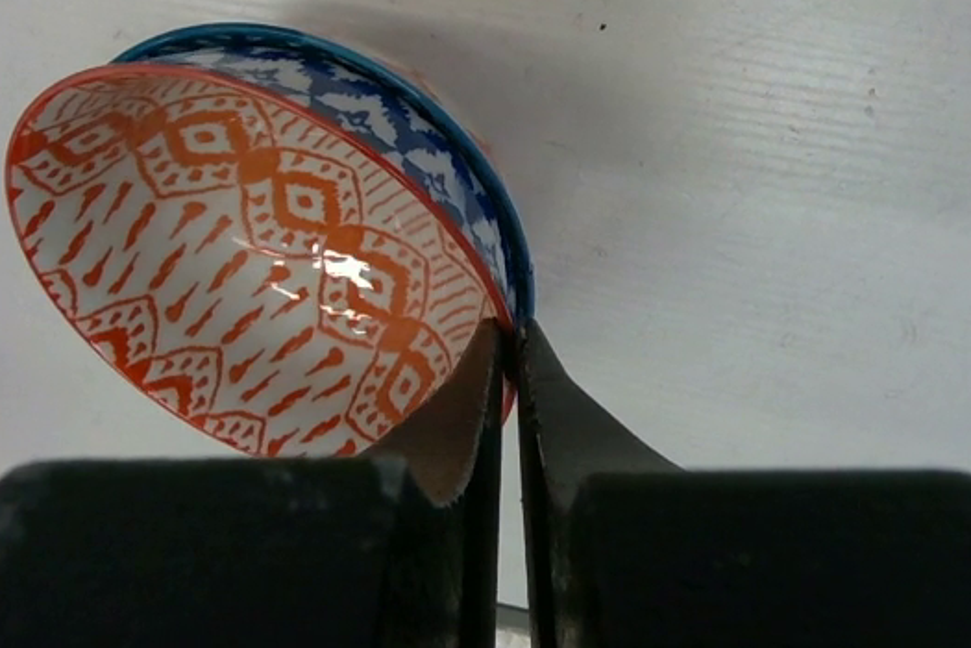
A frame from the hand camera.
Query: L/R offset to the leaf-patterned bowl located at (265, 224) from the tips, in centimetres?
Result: Left: 6.3 cm.
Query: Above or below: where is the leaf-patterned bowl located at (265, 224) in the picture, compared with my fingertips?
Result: Above.
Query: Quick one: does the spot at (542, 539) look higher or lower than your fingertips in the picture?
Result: Lower.
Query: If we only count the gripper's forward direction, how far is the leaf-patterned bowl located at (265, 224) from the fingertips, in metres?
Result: About 0.037 m.
